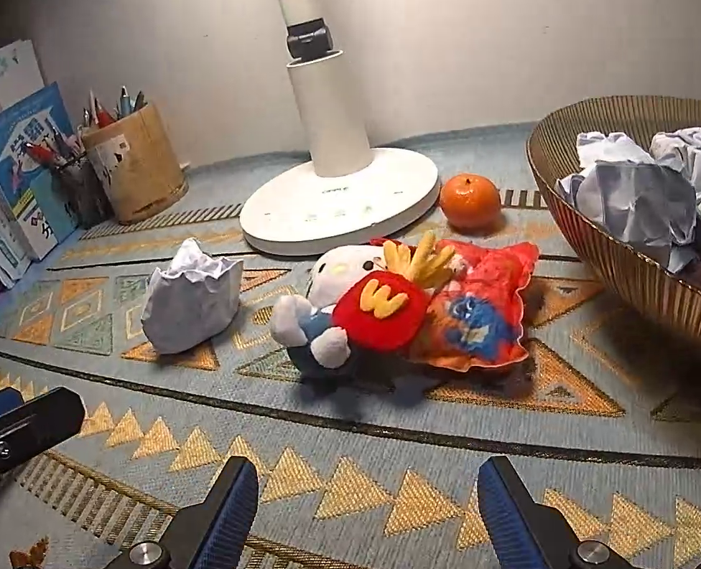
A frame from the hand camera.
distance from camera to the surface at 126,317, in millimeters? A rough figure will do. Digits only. 305
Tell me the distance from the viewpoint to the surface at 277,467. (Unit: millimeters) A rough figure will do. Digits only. 172
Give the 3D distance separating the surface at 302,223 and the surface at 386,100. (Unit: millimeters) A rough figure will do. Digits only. 167
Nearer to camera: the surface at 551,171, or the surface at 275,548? surface at 275,548
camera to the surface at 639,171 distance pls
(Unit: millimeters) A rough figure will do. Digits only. 126
